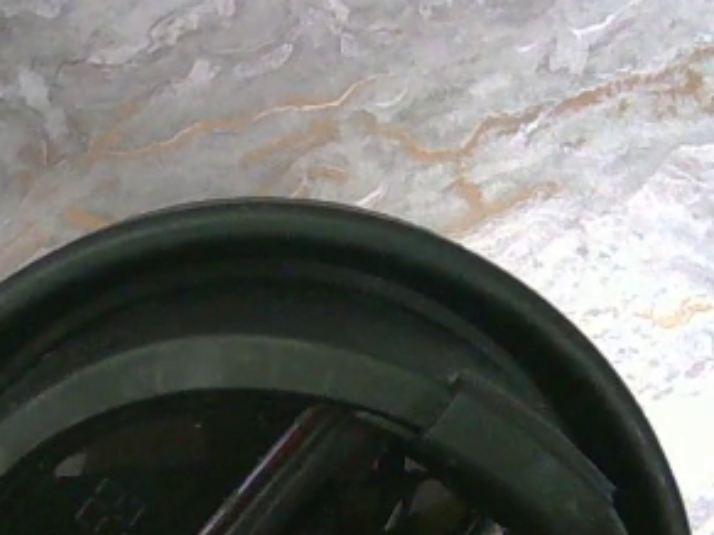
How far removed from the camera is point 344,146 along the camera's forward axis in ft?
0.691

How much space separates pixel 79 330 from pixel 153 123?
0.410 ft

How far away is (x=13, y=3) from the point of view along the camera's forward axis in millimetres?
202

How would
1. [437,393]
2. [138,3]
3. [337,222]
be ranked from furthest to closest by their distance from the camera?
[138,3], [337,222], [437,393]

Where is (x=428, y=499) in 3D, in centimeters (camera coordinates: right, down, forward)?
(0.6, 1.9, 8.0)

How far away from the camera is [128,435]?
0.079m

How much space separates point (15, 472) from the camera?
0.253 feet

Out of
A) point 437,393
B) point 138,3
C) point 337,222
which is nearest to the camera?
point 437,393

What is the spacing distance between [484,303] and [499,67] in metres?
0.126

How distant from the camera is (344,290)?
93 millimetres

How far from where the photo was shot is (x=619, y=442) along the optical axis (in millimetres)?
98

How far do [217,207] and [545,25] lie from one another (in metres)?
0.137

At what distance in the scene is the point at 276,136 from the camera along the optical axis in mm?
209

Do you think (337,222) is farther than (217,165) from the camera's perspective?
No

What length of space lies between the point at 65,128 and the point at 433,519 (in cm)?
15.1

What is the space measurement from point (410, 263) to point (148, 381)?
0.102ft

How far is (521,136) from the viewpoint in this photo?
21.4 centimetres

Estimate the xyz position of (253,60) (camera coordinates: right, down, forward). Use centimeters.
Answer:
(-2.2, -4.4, 20.8)

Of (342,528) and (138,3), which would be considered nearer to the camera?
(342,528)

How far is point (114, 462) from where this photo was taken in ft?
0.261

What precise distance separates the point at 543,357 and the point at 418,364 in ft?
0.077

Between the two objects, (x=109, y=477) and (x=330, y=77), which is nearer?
(x=109, y=477)

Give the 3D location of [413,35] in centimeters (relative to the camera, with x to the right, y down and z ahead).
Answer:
(1.1, -4.8, 21.1)
